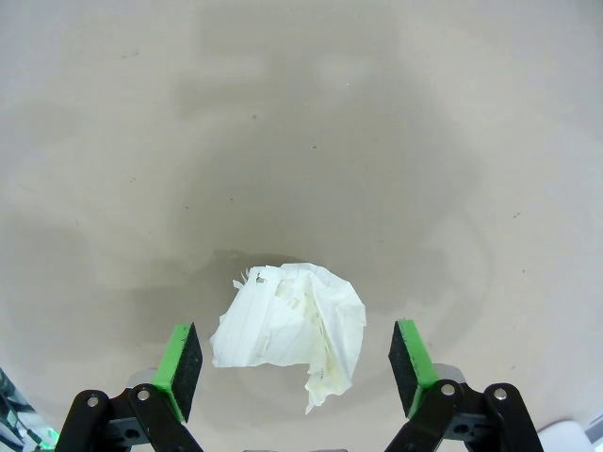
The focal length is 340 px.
[INFO] depth of pixel (286,244) (inches): 5.9
[INFO] pixel (362,37) observed depth (inches): 4.5
[INFO] shallower of pixel (331,413) and pixel (294,141): pixel (294,141)
[INFO] pixel (84,100)/pixel (179,425) closer to camera: pixel (179,425)
[INFO] pixel (322,353) distance from lens (inches): 5.1
